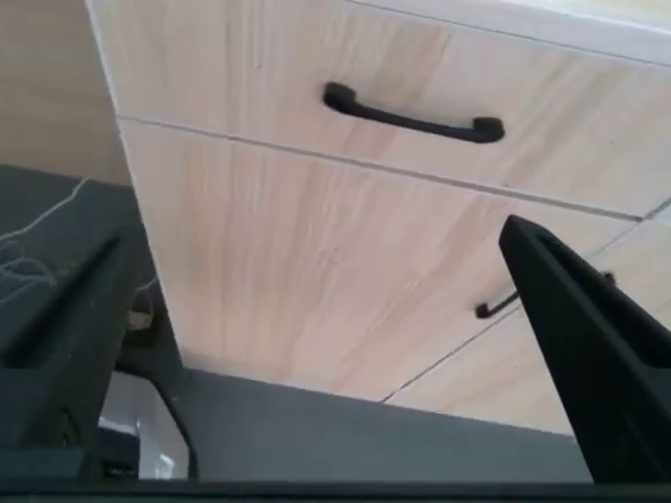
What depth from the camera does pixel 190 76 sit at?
1.164 feet

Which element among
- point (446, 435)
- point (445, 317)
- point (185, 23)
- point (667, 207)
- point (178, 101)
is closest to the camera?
point (185, 23)

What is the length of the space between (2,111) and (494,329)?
117.7 cm

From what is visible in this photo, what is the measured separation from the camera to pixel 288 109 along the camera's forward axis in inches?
15.07

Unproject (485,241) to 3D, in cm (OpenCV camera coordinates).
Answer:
(16.8, -1.2, 52.9)

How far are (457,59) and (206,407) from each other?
925mm

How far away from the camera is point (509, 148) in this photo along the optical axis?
410mm

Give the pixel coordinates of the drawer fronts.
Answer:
(408, 252)

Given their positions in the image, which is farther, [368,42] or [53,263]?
[53,263]

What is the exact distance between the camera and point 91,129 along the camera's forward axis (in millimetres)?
1043

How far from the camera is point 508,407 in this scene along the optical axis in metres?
1.038

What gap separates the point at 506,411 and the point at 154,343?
2.717 feet

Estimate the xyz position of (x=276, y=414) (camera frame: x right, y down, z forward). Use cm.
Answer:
(-13.8, 37.5, 103.5)

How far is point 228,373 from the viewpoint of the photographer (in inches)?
41.18

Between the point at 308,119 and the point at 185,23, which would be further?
the point at 308,119

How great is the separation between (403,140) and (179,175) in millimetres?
236

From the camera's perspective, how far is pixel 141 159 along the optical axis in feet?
1.488

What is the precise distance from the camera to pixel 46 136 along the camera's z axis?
1078mm
